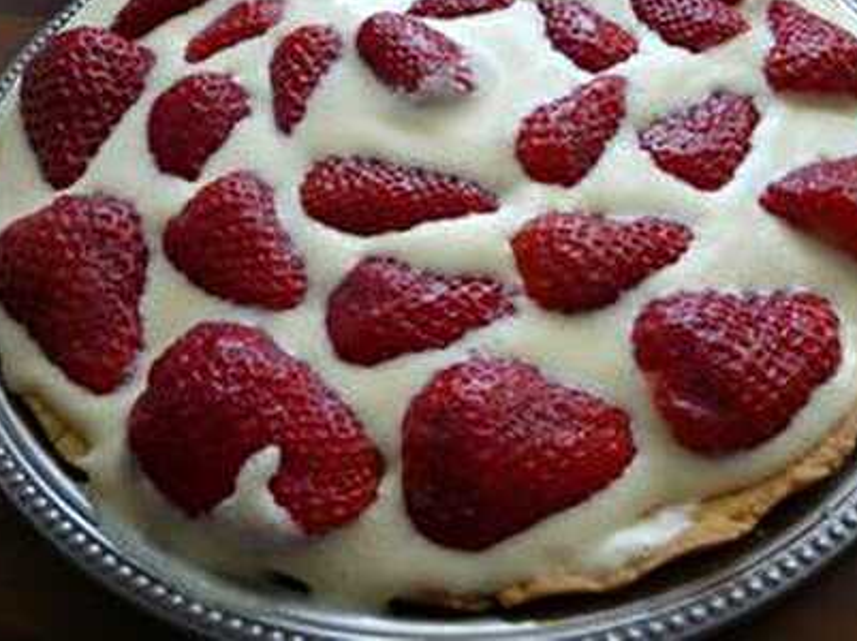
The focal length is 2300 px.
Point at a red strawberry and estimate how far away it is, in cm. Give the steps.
Pixel: (246, 419)
Endpoints: (148, 383), (377, 483)
Span in pixels = sqrt((377 - 148)^2 + (483 - 383)^2) = 250 px
Real span ≈ 5.5 cm
Distance = focal length * real span / span in pixels = 2300 * 5.5 / 250 = 50.6 cm
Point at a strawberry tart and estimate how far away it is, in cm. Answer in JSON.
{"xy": [460, 238], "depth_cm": 54.6}
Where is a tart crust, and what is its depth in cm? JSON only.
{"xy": [704, 516], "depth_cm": 51.4}
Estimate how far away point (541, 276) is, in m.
0.536
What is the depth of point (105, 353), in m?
0.541
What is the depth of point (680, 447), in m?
0.517
